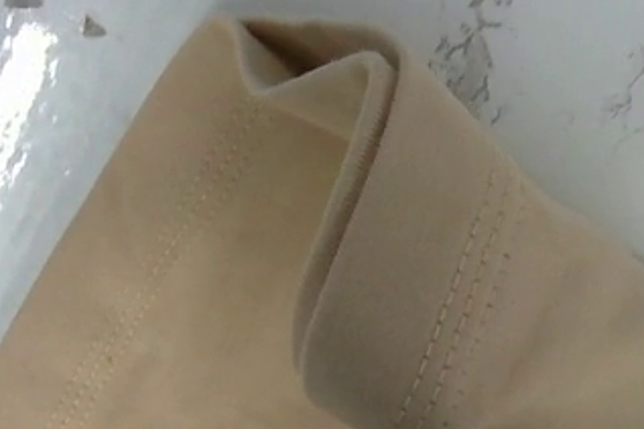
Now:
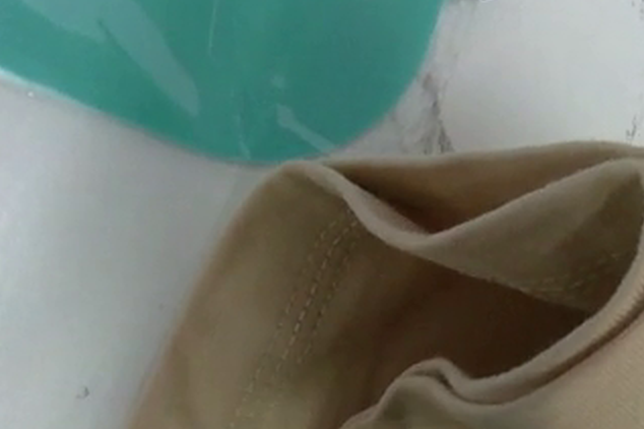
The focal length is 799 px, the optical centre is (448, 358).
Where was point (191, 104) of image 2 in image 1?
out of view
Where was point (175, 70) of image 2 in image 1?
out of view
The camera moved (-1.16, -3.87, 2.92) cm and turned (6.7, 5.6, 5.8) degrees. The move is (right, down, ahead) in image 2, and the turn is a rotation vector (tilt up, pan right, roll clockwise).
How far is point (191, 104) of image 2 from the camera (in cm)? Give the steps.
Same point in image 1: out of view, so can't triangulate
Depth ≈ 13.5 cm
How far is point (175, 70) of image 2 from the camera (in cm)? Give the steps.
Same point in image 1: out of view, so can't triangulate
Depth ≈ 13.3 cm
